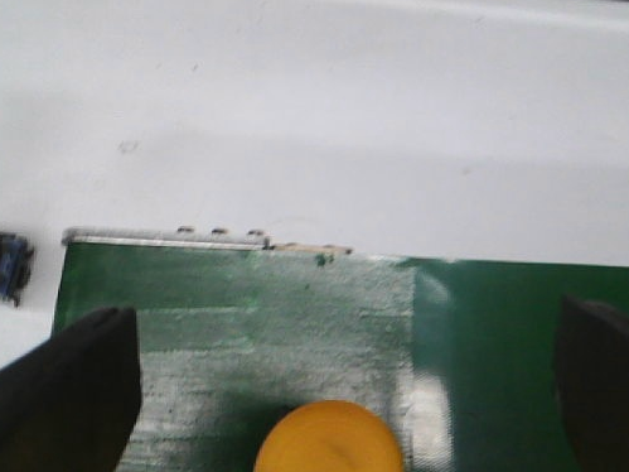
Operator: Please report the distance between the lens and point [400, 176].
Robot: 0.33 metres
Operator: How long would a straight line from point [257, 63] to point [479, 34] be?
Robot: 0.13 metres
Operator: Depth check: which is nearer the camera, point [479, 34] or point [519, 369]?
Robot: Point [519, 369]
